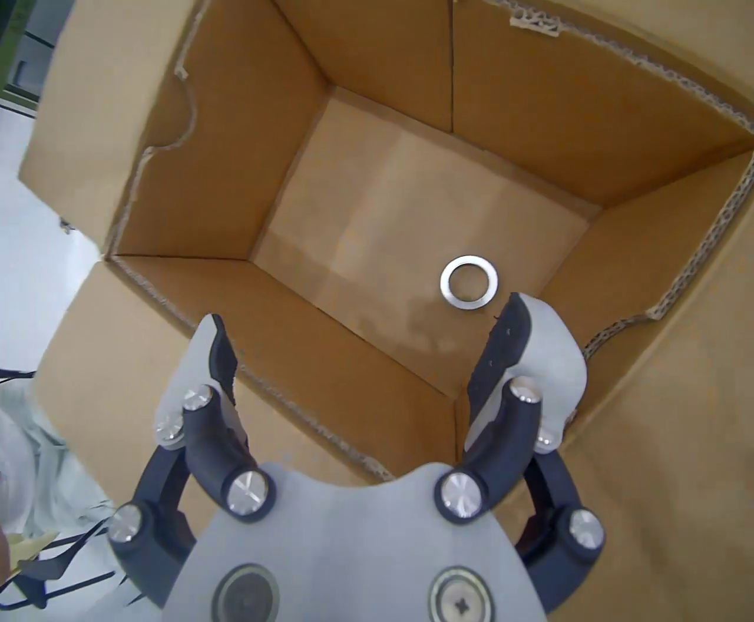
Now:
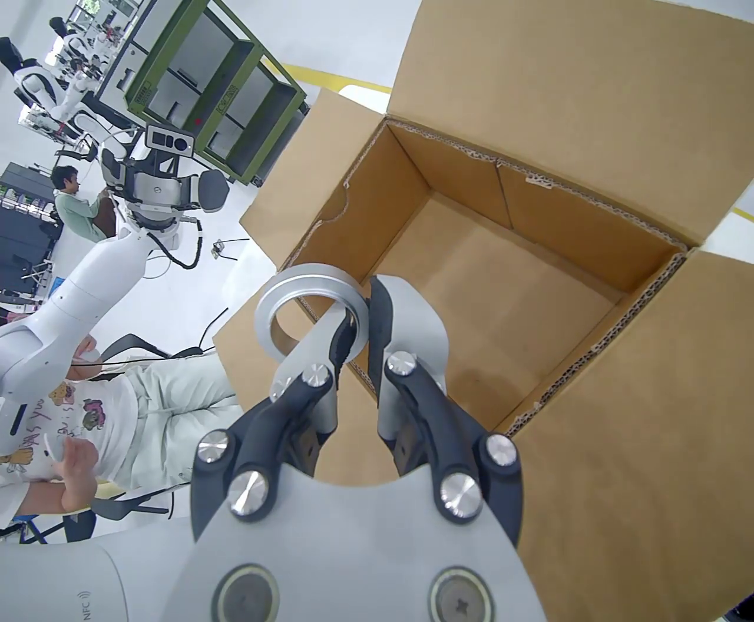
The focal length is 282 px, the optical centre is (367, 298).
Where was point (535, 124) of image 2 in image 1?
out of view
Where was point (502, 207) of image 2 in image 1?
[445, 96]
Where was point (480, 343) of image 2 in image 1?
[433, 296]
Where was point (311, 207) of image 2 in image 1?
[126, 127]
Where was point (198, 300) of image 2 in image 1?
[64, 291]
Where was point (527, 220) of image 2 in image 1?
[484, 114]
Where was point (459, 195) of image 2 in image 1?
[375, 87]
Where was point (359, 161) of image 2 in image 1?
[195, 28]
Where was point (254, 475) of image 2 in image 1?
on the gripper
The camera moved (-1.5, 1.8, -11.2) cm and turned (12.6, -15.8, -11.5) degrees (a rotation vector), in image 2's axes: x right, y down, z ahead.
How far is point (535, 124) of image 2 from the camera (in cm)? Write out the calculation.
In image 1: out of view, so can't triangulate
Depth by eye ≈ 20.5 cm
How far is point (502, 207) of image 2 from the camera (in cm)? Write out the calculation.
In image 1: (445, 96)
Lens distortion: too large to triangulate
Depth by eye ≈ 31.5 cm
